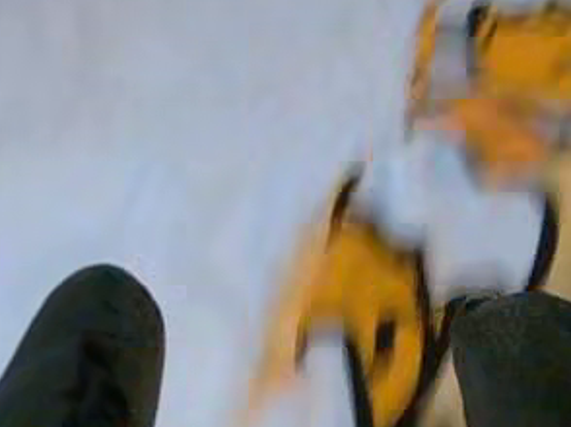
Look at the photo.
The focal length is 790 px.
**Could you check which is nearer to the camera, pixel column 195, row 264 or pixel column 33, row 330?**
pixel column 33, row 330

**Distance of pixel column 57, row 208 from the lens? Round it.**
about 35cm

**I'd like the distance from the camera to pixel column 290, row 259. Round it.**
about 30cm

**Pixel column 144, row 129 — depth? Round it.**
about 40cm

